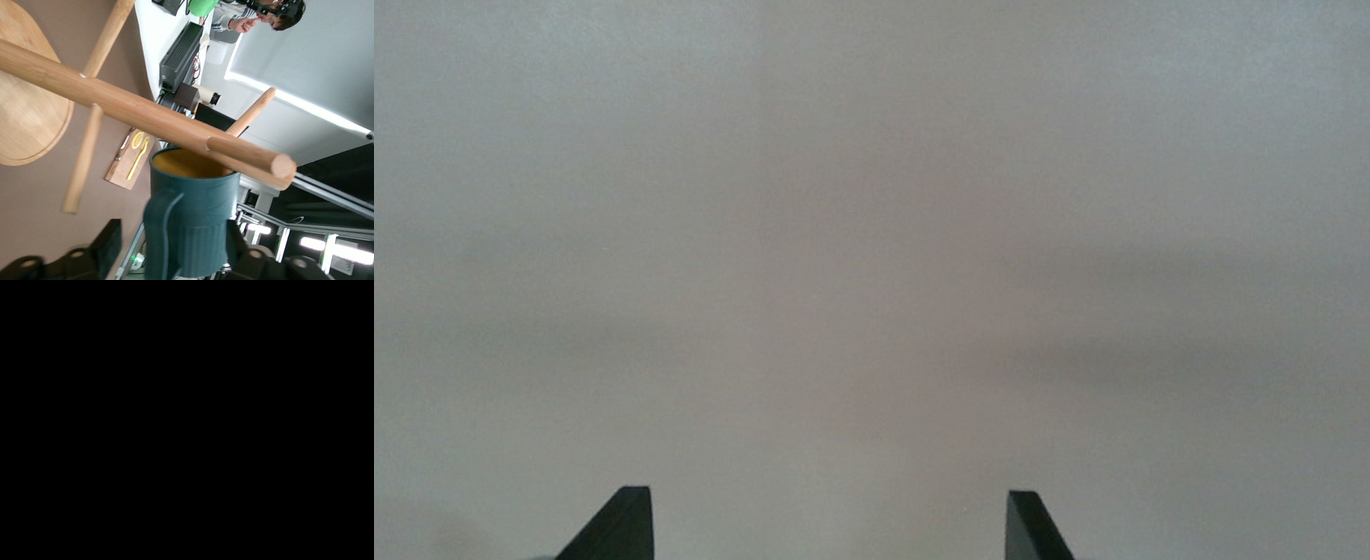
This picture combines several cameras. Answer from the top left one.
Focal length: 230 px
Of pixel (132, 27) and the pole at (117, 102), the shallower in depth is the pole at (117, 102).
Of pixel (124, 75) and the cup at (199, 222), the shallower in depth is the cup at (199, 222).
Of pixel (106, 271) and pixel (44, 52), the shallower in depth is pixel (106, 271).
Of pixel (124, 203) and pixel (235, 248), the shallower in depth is pixel (235, 248).
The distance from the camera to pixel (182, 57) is 735 mm.
